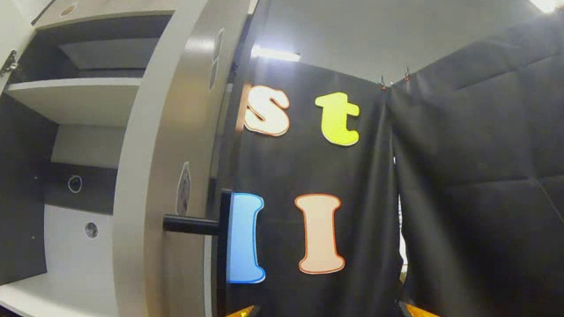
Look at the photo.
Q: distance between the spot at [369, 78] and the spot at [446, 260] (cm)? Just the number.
100.1

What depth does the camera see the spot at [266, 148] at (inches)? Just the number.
35.9

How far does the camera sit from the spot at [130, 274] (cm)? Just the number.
9.6

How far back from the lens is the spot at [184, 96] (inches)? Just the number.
6.0

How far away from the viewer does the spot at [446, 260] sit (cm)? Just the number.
69.3

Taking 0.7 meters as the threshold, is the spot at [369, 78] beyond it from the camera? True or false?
True

